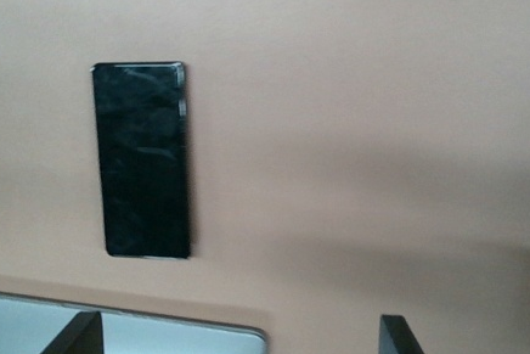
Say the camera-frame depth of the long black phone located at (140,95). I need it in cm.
Its depth is about 36.7 centimetres.
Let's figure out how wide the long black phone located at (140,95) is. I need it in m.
Looks like 0.071 metres.
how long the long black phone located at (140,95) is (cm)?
It's about 16.0 centimetres long.
